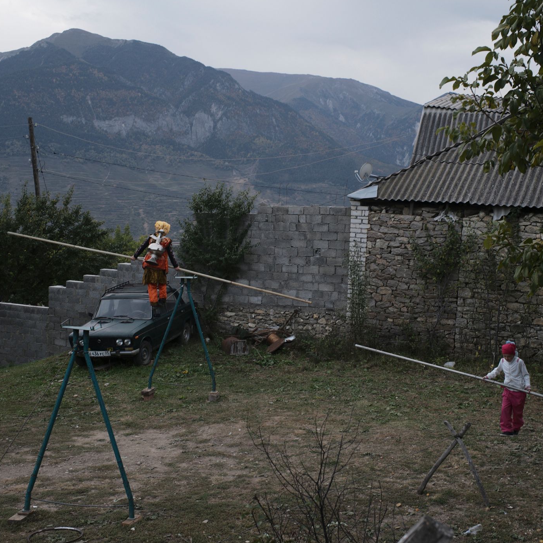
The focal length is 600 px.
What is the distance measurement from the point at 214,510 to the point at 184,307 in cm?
865

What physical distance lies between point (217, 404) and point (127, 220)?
6880cm

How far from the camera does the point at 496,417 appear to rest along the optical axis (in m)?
9.61

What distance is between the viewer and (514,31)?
514 centimetres

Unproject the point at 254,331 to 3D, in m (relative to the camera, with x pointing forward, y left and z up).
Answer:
(14.87, 0.43, -1.48)

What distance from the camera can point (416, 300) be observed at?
44.2 feet

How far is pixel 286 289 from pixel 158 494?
8209 mm

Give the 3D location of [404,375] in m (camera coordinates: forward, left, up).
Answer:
(12.39, -2.75, -2.15)

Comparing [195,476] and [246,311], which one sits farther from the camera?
[246,311]

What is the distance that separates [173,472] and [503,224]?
5062mm

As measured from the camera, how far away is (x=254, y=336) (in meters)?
14.7

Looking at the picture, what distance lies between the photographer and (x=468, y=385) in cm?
1168

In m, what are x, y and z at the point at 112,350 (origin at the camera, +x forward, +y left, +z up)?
(13.06, 3.47, -1.72)

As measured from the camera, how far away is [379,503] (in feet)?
21.2

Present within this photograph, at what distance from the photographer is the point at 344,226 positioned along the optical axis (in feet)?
46.3

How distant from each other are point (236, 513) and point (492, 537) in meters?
2.57

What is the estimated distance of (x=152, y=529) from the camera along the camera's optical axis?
19.9ft

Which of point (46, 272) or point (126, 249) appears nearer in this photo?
point (46, 272)

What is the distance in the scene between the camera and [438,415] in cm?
975

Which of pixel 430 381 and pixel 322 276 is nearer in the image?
pixel 430 381

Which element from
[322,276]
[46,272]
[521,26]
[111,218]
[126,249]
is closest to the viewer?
[521,26]

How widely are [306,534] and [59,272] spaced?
18.8 metres

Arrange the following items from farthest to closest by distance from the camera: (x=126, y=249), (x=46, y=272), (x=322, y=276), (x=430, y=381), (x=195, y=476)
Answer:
(x=126, y=249) → (x=46, y=272) → (x=322, y=276) → (x=430, y=381) → (x=195, y=476)
